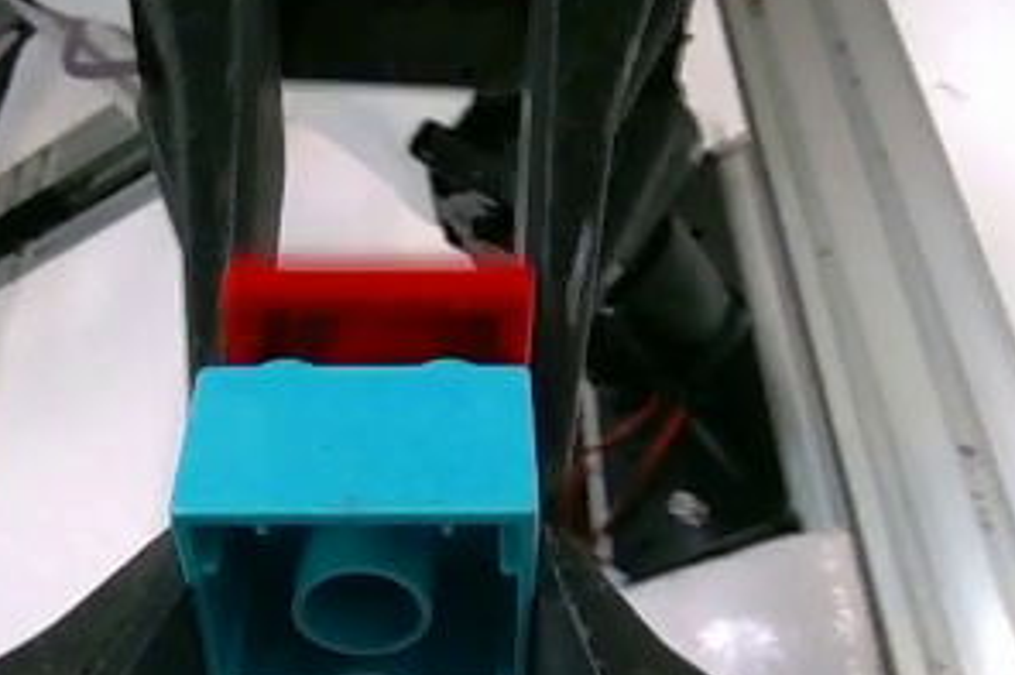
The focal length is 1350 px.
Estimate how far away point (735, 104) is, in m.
0.596
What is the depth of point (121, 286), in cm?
83.5
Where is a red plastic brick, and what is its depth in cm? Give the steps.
Pixel: (293, 313)
Edge pixels: (224, 313), (533, 313)
Size in the image = 533 - 224 = 309 px
Actual size ~ 3.3 cm
Depth = focal length * actual size / size in the image = 1350 * 3.3 / 309 = 14.4 cm
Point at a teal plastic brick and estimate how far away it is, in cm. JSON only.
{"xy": [351, 501], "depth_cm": 11.6}
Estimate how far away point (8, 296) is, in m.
0.919
